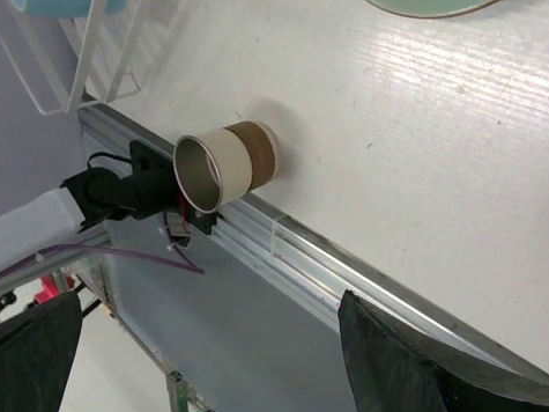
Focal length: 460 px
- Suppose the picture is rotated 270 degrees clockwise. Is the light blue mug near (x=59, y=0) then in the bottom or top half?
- bottom
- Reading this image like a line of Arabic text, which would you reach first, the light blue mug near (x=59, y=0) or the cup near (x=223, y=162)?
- the cup
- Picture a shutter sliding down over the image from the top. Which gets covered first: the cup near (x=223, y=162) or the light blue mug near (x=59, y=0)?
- the light blue mug
